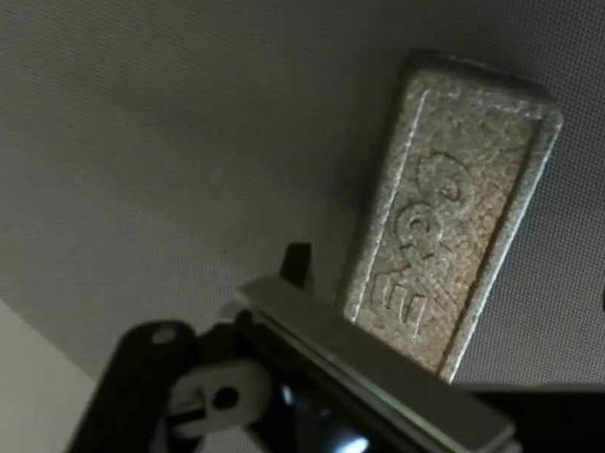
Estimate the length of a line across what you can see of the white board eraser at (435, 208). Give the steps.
Real size ~ 4.9 cm
Edges: (376, 183), (512, 241)
Size in the image = sqrt((512 - 376)**2 + (241 - 183)**2) = 148 px
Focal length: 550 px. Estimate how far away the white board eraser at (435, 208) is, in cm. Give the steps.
Depth = focal length * real size / size in the image = 550 * 4.9 / 148 = 18.2 cm
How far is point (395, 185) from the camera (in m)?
0.175
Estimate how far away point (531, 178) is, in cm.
17.1
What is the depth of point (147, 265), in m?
0.235
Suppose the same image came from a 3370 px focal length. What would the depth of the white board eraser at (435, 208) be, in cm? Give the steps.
Depth = focal length * real size / size in the image = 3370 * 4.9 / 148 = 111.6 cm
